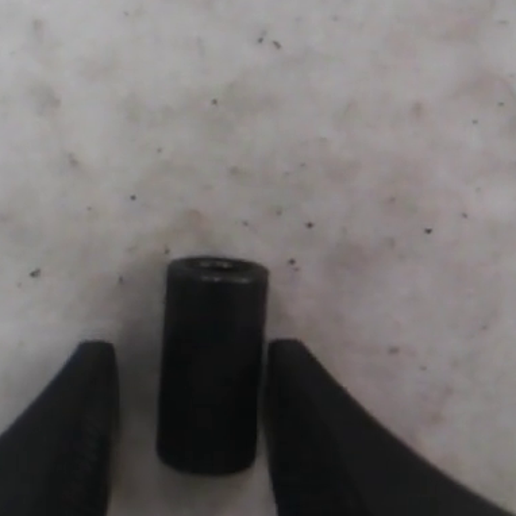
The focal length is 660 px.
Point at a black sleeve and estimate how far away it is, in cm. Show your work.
Position in the image: (214, 362)
Opposite edges: (204, 474), (218, 257)
Size in the image = √((218 - 204)² + (474 - 257)²) = 217 px
Real size ≈ 3.6 cm
Depth = focal length × real size / size in the image = 660 × 3.6 / 217 = 10.9 cm
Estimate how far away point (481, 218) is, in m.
0.126
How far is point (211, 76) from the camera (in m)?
0.118
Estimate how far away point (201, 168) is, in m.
0.120
